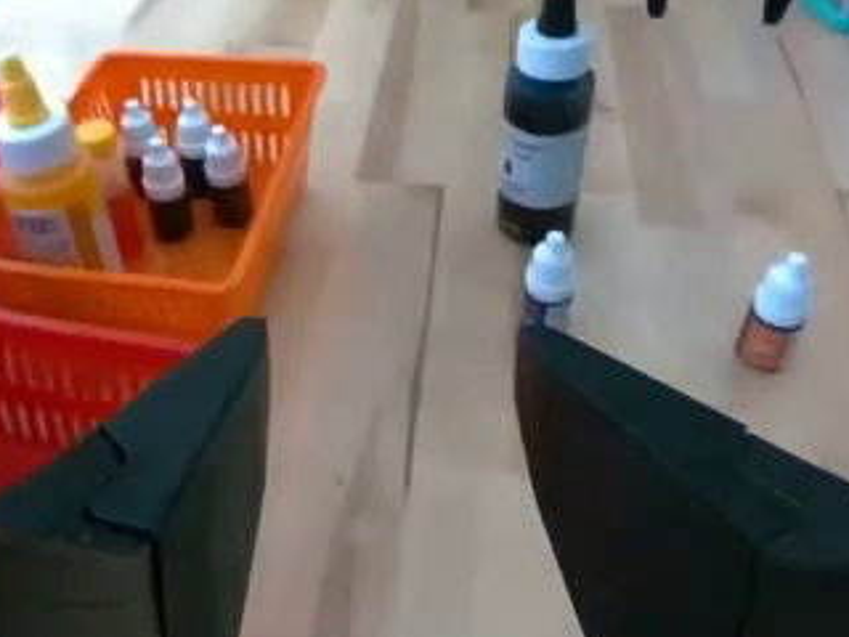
Prompt: Answer false or true: the yellow bottle at pixel (46,173) is to the right of the tall dark bottle at pixel (553,80).
Response: false

Prompt: Shifting the tall dark bottle at pixel (553,80) which way, right or left in the camera view, would widen the horizontal gap between it and the yellow bottle at pixel (46,173)?
Response: right

